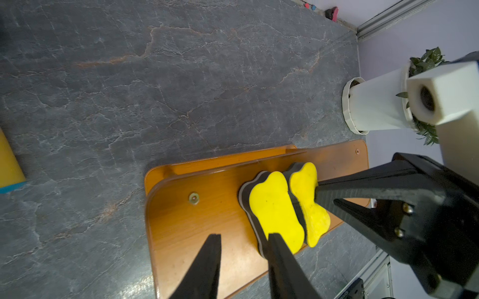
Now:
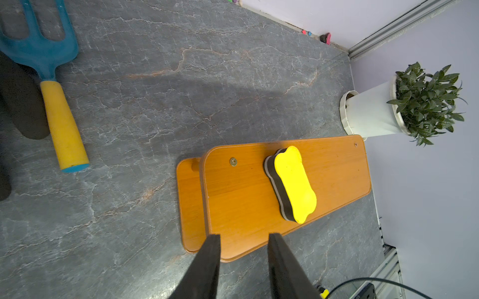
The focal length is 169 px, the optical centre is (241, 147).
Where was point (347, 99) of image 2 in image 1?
[351, 87]
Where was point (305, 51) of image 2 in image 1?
[307, 30]
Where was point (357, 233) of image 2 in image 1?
[350, 231]
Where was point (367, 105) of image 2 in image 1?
[373, 96]
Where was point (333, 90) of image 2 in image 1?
[337, 77]
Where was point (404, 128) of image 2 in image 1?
[412, 124]
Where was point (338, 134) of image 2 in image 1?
[338, 127]
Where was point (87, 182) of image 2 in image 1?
[27, 201]
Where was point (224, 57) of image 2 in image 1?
[206, 38]
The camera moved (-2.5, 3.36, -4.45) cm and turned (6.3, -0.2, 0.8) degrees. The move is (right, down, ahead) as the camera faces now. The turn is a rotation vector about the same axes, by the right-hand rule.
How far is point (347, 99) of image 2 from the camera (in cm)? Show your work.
In image 1: (351, 87)
Lens distortion: small
Without the rotation = (351, 87) rotated by (-6.3, 0.2, -0.8) degrees = (348, 106)
Parallax in y = 106 - 99 = 7 px, too small to triangulate
Estimated depth ≈ 55.9 cm
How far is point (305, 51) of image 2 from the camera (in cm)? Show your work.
In image 1: (307, 30)
Lens distortion: small, but non-square pixels can throw off triangulation
Estimated depth ≈ 49.1 cm
